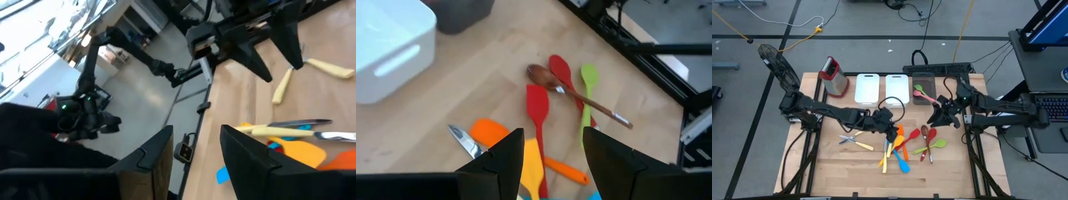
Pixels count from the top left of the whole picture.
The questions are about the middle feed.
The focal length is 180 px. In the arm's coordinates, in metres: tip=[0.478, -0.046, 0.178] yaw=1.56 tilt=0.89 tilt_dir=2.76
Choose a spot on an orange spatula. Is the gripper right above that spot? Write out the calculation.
Orange spatula: pixel (490, 132)
Going straight down, the gripper lands at: (492, 165)
Gap right in the picture ≈ -0.009 m
Gap up in the picture ≈ 0.046 m
Picture right, in the arm's axes = (cos(yaw), sin(yaw)) = (cos(1.56), sin(1.56)) = (0.011, 1.000)
Picture up, in the arm's axes = (-sin(yaw), cos(yaw)) = (-1.000, 0.011)
Move = gap right * picture right + gap up * picture up = -0.009 * (0.011, 1.000) + 0.046 * (-1.000, 0.011) = (-0.046, -0.008) m
Target = tip + move = (0.478, -0.046) + (-0.046, -0.008) = (0.432, -0.054) m
Distance to move = sqrt((-0.046)^2 + (-0.008)^2) = 0.047 m
Lined up (within 0.02 m)? 0.047 >= 0.02, so no
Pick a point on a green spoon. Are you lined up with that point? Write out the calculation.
Green spoon: pixel (589, 78)
Going straight down, the gripper lands at: (492, 165)
Gap right in the picture ≈ 0.177 m
Gap up in the picture ≈ 0.179 m
Picture right, in the arm's axes = (cos(yaw), sin(yaw)) = (cos(1.56), sin(1.56)) = (0.011, 1.000)
Picture up, in the arm's axes = (-sin(yaw), cos(yaw)) = (-1.000, 0.011)
Move = gap right * picture right + gap up * picture up = 0.177 * (0.011, 1.000) + 0.179 * (-1.000, 0.011) = (-0.177, 0.179) m
Target = tip + move = (0.478, -0.046) + (-0.177, 0.179) = (0.301, 0.133) m
Distance to move = sqrt((-0.177)^2 + 0.179^2) = 0.252 m
Lined up (within 0.02 m)? 0.252 >= 0.02, so no
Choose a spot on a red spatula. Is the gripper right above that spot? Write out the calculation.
Red spatula: pixel (538, 105)
Going straight down, the gripper lands at: (492, 165)
Gap right in the picture ≈ 0.059 m
Gap up in the picture ≈ 0.094 m
Picture right, in the arm's axes = (cos(yaw), sin(yaw)) = (cos(1.56), sin(1.56)) = (0.011, 1.000)
Picture up, in the arm's axes = (-sin(yaw), cos(yaw)) = (-1.000, 0.011)
Move = gap right * picture right + gap up * picture up = 0.059 * (0.011, 1.000) + 0.094 * (-1.000, 0.011) = (-0.093, 0.060) m
Target = tip + move = (0.478, -0.046) + (-0.093, 0.060) = (0.385, 0.014) m
Distance to move = sqrt((-0.093)^2 + 0.060^2) = 0.111 m
Lined up (within 0.02 m)? 0.111 >= 0.02, so no
